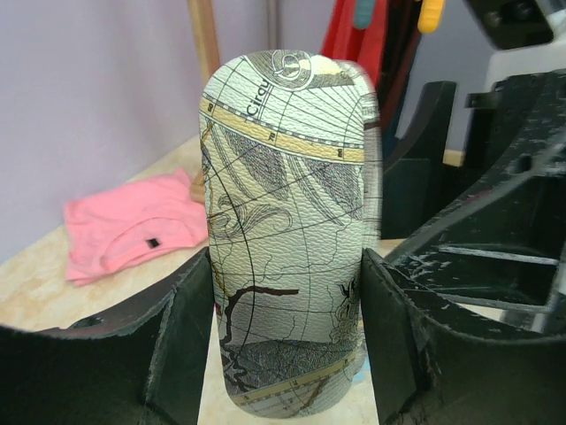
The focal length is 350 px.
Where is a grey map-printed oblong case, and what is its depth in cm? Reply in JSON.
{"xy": [287, 115], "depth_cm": 11.5}
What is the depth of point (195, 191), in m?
0.626
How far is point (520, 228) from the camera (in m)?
0.147
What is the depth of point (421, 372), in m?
0.078
